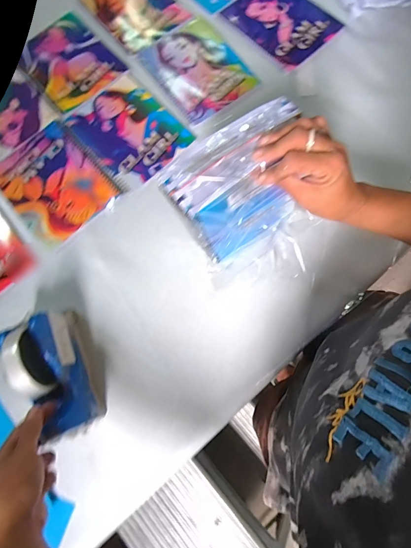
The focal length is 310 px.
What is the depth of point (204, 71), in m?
0.568
